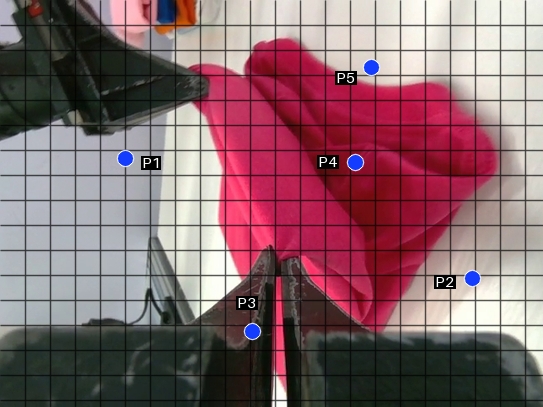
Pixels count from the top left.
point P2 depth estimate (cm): 16.5
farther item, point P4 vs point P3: point P4
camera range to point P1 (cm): 77.3
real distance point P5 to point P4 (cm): 6.2
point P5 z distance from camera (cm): 22.4
